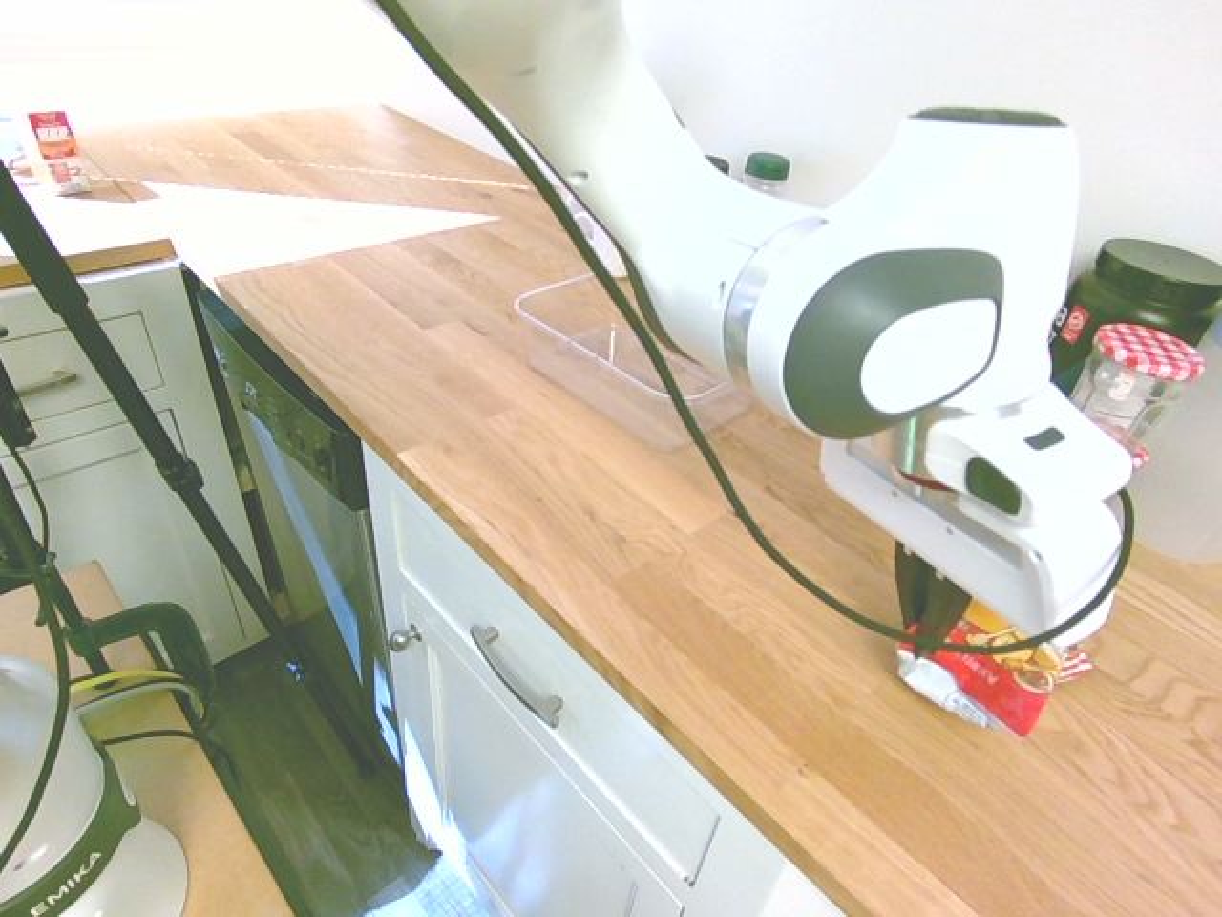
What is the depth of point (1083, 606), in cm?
36.6
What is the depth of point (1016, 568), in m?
0.39
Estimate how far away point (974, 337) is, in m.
0.31
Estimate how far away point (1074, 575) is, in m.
0.36
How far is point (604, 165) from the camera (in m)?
0.34
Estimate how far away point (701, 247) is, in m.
0.37
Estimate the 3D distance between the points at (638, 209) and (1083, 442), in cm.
24.6
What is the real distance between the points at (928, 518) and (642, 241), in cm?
23.3
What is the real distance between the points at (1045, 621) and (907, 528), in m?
0.10
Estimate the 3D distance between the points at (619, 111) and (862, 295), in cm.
13.6
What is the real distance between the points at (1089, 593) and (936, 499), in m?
0.09
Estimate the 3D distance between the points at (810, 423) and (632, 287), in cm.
14.2
